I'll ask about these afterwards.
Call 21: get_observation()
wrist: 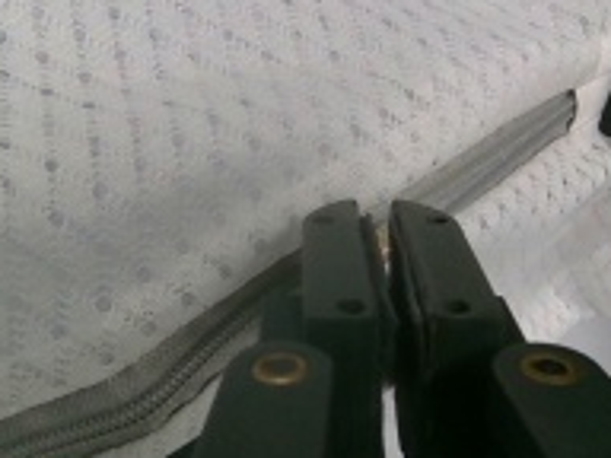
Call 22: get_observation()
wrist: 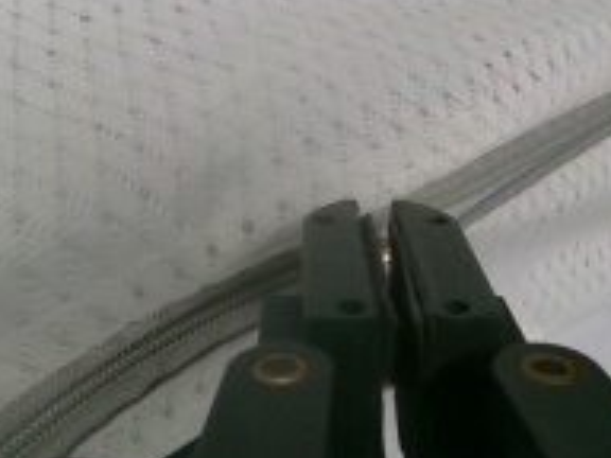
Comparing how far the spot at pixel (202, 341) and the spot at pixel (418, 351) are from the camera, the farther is the spot at pixel (202, 341).
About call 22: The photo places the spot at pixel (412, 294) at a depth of 3.3 in.
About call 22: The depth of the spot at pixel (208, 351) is 4.5 in.
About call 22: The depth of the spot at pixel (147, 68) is 4.3 in.
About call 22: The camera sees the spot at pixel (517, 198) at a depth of 5.9 in.
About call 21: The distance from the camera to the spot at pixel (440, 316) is 2.8 in.
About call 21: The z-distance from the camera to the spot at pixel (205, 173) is 4.8 in.
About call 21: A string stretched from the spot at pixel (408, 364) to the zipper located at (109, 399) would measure 1.8 in.
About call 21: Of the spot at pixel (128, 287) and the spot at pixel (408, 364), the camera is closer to the spot at pixel (408, 364).
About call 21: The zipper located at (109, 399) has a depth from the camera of 3.9 in.
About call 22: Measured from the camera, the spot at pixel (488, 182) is 5.6 in away.
